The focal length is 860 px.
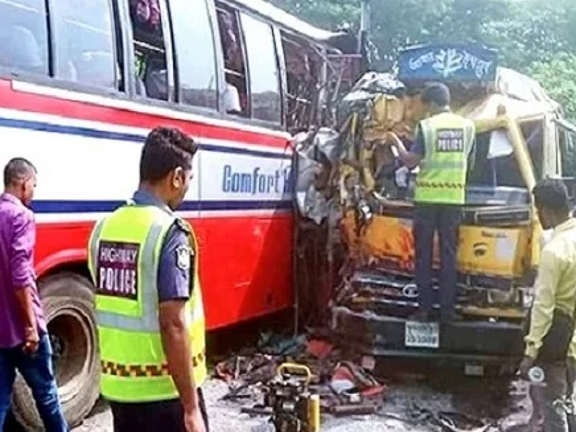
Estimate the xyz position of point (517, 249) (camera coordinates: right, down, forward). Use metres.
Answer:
(1.61, 0.23, 6.09)

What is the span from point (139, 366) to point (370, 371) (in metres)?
3.68

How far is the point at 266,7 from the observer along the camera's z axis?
787 centimetres

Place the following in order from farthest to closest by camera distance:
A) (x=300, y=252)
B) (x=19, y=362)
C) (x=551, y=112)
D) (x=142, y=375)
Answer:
(x=300, y=252)
(x=551, y=112)
(x=19, y=362)
(x=142, y=375)

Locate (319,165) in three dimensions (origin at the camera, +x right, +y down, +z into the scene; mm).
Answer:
(279, -451, 7808)

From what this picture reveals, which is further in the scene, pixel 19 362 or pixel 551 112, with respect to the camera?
pixel 551 112

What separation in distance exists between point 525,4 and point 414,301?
2239mm

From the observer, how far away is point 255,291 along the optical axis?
24.3ft

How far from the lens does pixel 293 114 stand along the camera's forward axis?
339 inches

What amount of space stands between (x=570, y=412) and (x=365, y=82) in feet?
12.9

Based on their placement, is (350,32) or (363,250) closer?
(363,250)

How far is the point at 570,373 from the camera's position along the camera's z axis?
4.52 meters

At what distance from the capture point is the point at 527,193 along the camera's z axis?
20.7ft

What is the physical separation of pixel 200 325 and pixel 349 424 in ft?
8.42

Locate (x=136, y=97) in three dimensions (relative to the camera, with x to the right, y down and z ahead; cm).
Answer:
(-100, -78, 571)

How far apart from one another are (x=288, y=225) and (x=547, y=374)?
3881 mm

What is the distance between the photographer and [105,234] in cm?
314

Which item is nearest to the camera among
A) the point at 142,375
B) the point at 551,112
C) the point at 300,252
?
the point at 142,375

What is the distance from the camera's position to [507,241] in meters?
6.11

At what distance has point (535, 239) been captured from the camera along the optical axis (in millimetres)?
6105

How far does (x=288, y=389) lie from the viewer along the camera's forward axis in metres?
5.25

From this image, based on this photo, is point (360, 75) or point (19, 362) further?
point (360, 75)

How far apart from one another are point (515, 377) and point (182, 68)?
347 cm
